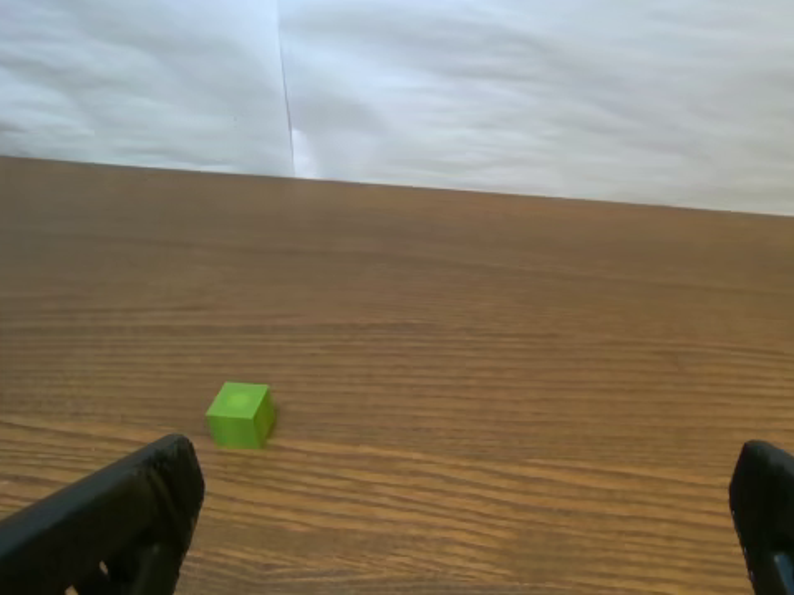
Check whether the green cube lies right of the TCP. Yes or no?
No
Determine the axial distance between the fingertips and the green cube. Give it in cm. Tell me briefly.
Roughly 16.6cm ahead of the tips.
